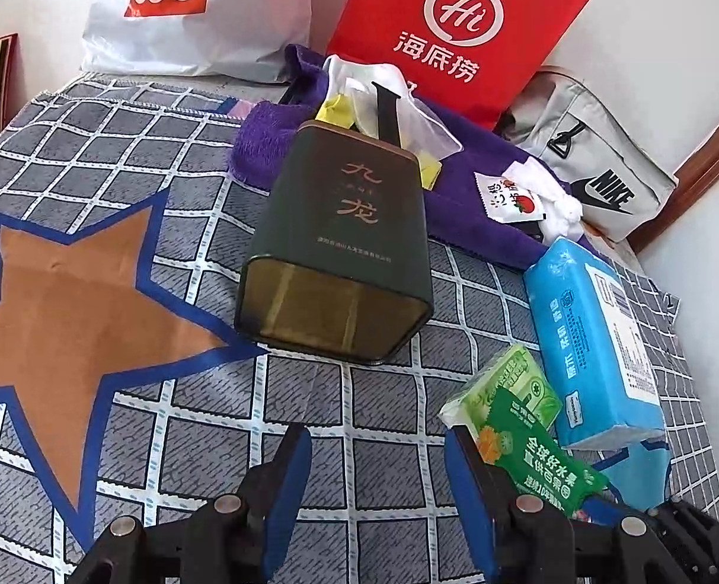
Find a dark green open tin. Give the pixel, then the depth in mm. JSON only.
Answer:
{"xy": [342, 245], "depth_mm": 145}

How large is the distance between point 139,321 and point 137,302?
11 millimetres

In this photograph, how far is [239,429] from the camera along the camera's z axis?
14.5 centimetres

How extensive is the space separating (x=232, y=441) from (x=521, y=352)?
6.75 inches

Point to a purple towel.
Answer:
(479, 209)

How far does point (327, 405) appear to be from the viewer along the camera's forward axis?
16.7 cm

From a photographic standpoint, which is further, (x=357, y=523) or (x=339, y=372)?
(x=339, y=372)

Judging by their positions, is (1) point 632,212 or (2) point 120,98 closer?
(2) point 120,98

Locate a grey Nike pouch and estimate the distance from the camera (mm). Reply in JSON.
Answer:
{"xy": [591, 179], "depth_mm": 424}

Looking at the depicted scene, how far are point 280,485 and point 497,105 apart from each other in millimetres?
455

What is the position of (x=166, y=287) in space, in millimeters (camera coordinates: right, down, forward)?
(-99, -5, 169)

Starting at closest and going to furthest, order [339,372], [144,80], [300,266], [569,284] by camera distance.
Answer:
[300,266]
[339,372]
[569,284]
[144,80]

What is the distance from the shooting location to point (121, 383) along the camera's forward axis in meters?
0.133

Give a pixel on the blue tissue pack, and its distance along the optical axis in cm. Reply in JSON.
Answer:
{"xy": [591, 340], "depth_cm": 20.6}

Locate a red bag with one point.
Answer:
[455, 25]

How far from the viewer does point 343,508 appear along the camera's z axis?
13.9 cm

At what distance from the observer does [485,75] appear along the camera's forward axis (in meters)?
0.354

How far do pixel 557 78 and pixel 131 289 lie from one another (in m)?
0.509

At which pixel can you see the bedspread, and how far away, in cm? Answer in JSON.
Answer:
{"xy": [218, 452], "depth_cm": 13.4}

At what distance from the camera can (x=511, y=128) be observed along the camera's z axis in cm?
43.1

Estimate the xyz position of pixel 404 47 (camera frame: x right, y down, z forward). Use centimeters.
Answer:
(4.5, -27.4, 33.7)

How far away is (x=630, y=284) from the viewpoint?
17.58 inches

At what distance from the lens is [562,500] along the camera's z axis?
0.166m
